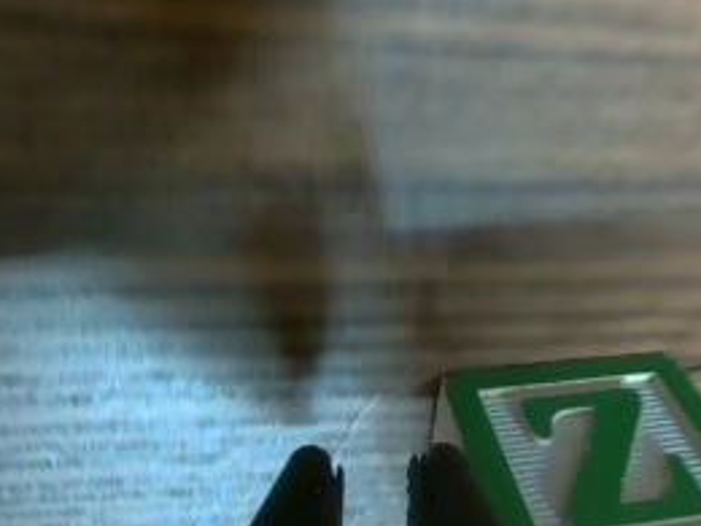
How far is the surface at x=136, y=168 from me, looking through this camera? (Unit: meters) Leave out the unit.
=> 0.083
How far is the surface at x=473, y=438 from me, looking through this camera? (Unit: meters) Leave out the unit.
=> 0.096
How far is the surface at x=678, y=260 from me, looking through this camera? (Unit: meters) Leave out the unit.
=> 0.101
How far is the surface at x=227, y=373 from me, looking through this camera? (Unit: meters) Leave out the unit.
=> 0.100
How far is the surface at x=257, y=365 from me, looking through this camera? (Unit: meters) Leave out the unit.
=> 0.100
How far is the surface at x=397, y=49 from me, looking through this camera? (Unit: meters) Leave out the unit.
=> 0.081
